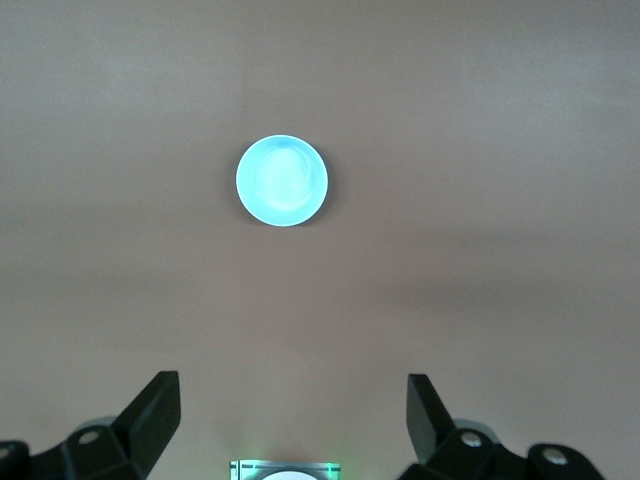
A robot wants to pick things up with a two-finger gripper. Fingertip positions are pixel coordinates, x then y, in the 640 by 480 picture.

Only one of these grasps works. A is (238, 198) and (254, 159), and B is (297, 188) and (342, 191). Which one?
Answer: B

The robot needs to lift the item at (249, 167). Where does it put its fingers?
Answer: [[302, 197], [321, 213]]

